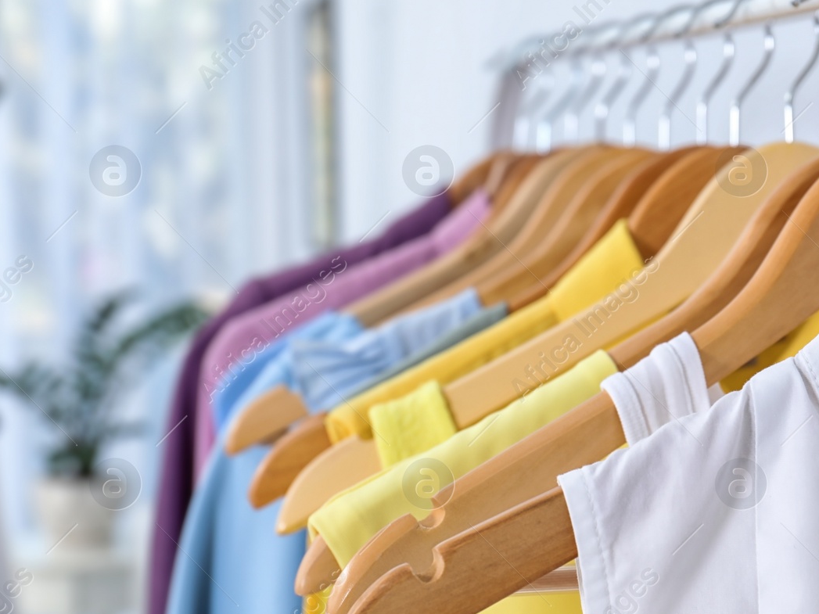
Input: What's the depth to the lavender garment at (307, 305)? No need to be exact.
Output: It's 91 cm away.
